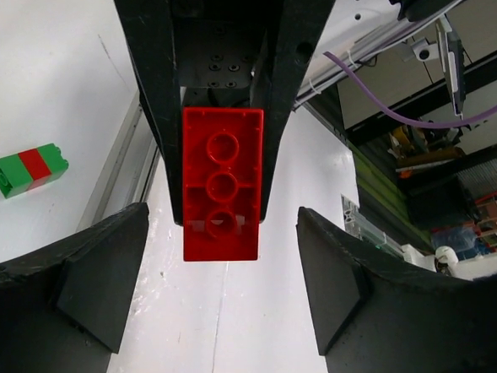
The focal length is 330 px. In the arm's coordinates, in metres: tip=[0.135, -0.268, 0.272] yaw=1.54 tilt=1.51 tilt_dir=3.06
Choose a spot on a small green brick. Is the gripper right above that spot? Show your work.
Small green brick: pixel (9, 173)
Where the gripper would land: (220, 213)
Gap right in the image ~ -0.074 m
Gap up in the image ~ 0.105 m
Image right, in the arm's axes = (cos(yaw), sin(yaw)) = (cos(1.54), sin(1.54)) = (0.031, 1.000)
Image up, in the arm's axes = (-sin(yaw), cos(yaw)) = (-1.000, 0.031)
Move = gap right * image right + gap up * image up = -0.074 * (0.031, 1.000) + 0.105 * (-1.000, 0.031) = (-0.107, -0.071) m
Goal = tip + move = (0.135, -0.268) + (-0.107, -0.071) = (0.028, -0.339) m
Distance to move = sqrt((-0.107)**2 + (-0.071)**2) = 0.128 m
Lined up (within 0.02 m)? 0.128 >= 0.02, so no
